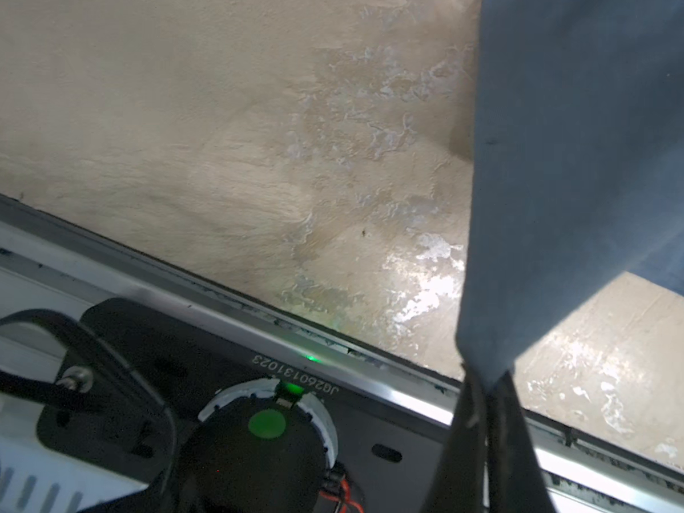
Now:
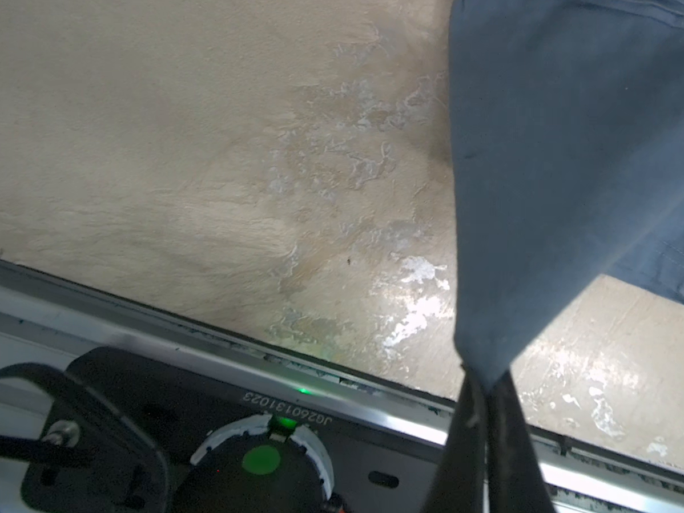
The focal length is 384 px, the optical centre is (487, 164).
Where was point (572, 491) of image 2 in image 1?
[575, 482]
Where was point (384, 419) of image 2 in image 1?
[390, 393]
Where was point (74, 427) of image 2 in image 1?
[88, 374]
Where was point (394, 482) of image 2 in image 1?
[397, 457]
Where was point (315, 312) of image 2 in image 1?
[327, 281]
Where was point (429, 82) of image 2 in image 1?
[456, 53]
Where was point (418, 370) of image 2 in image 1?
[428, 349]
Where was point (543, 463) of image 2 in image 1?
[547, 454]
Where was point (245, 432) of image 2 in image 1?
[253, 395]
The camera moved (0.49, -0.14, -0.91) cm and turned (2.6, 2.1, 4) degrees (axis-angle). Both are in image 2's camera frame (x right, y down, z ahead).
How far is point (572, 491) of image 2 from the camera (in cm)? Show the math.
In image 1: (575, 482)
Lens distortion: small, but non-square pixels can throw off triangulation
Depth ~ 21.8 cm
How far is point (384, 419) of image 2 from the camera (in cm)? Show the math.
In image 1: (390, 393)
Lens distortion: small, but non-square pixels can throw off triangulation
Depth ~ 20.0 cm
